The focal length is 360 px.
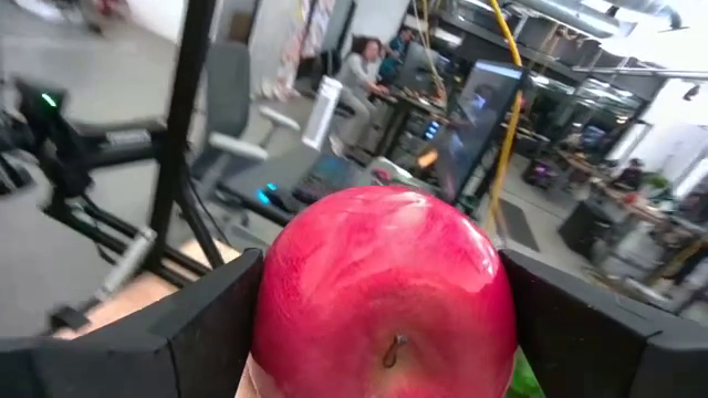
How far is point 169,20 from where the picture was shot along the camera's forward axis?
15.205 ft

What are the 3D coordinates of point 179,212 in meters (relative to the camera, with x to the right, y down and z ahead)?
(-0.337, 0.023, 0.701)

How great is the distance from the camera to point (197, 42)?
1.798ft

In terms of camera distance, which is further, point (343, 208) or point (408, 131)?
point (408, 131)

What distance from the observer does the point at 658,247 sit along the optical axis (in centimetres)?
403.8

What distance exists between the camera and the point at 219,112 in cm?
163.7

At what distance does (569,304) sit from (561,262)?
484.3 centimetres

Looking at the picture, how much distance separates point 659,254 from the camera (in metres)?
4.023

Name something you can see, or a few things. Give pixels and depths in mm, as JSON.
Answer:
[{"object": "apple", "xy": [381, 290], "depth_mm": 80}]

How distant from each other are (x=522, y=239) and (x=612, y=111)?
2370mm

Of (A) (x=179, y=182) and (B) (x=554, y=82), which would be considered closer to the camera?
(A) (x=179, y=182)

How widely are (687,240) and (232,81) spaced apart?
15.879 feet

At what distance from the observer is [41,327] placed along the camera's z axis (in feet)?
1.894

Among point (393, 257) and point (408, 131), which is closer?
point (393, 257)

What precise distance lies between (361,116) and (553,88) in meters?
3.239

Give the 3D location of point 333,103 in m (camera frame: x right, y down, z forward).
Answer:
(-0.151, -0.868, 3.170)

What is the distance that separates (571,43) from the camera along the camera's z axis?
16.137 ft

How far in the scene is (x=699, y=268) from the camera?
3838mm
